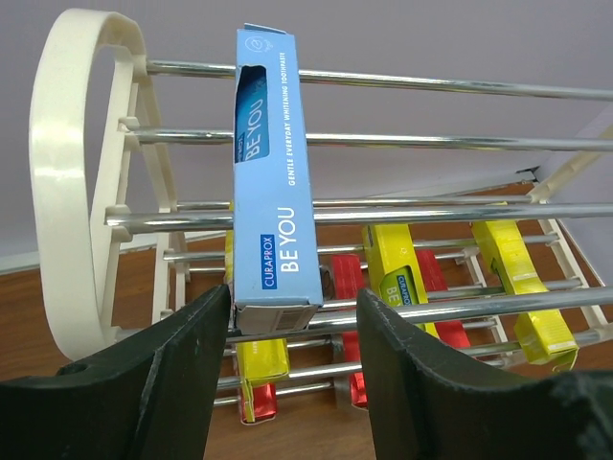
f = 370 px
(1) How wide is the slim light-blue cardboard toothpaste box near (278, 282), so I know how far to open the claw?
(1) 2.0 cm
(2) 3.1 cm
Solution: 2
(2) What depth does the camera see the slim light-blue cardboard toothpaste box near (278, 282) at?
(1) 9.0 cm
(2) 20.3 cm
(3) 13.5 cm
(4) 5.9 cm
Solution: 3
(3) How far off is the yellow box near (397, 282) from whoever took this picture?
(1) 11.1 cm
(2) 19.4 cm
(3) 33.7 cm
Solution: 3
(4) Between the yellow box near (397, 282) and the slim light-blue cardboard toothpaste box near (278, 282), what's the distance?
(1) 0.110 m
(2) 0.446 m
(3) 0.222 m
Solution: 3
